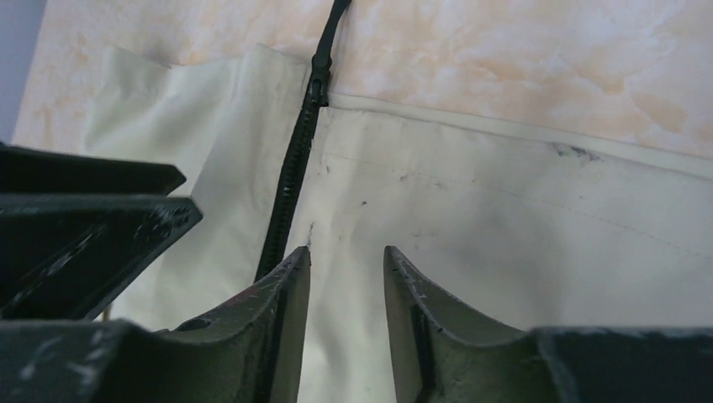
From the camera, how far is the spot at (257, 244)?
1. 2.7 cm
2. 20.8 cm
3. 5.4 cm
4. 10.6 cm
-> 2
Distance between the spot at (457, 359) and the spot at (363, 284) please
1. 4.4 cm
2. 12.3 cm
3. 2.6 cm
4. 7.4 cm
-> 2
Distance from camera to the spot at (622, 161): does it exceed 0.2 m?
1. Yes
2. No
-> 2
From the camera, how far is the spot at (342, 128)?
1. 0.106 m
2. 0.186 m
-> 2
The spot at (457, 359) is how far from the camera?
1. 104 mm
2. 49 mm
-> 2
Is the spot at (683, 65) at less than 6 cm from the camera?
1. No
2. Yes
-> 1
